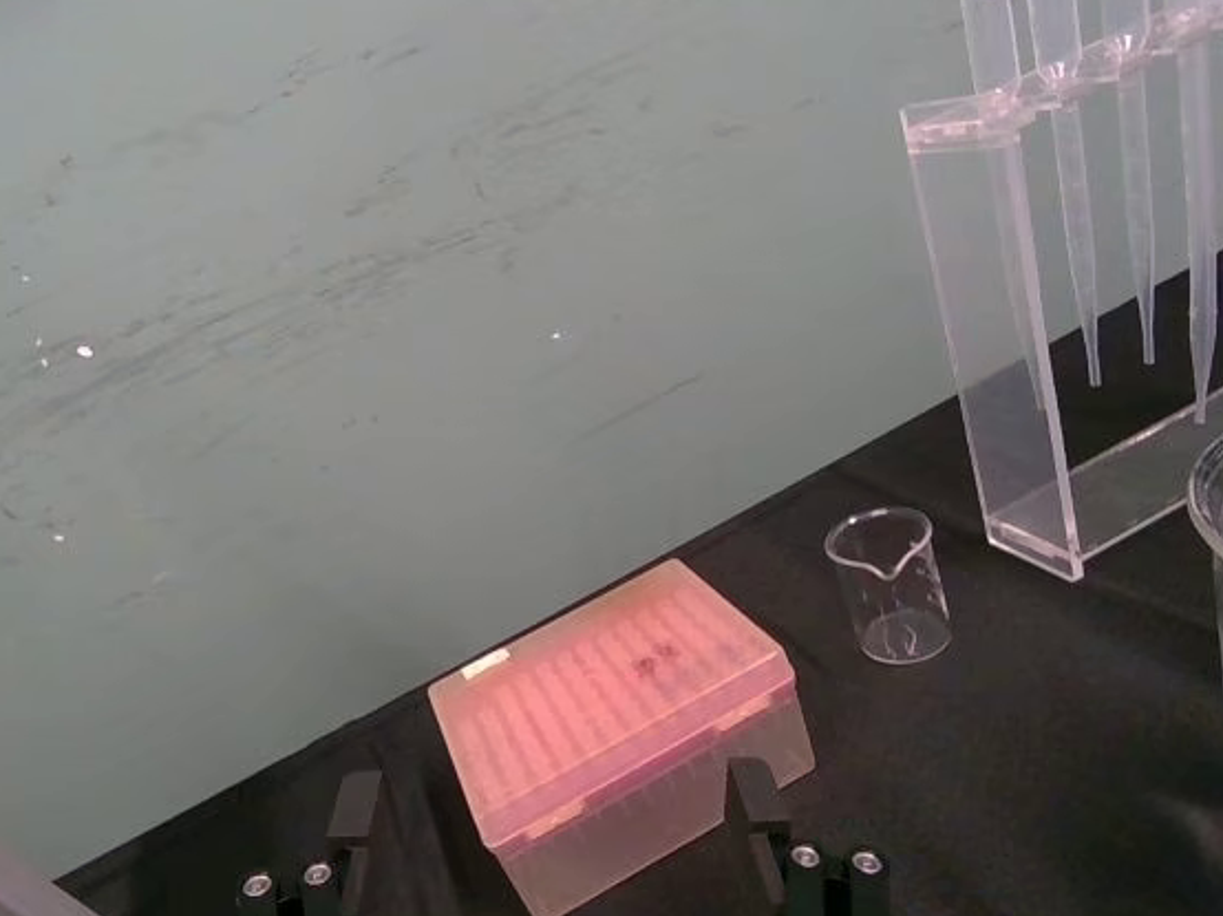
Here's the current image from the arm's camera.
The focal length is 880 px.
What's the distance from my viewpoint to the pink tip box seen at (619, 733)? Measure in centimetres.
~29 cm
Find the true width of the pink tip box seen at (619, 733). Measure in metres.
~0.11 m
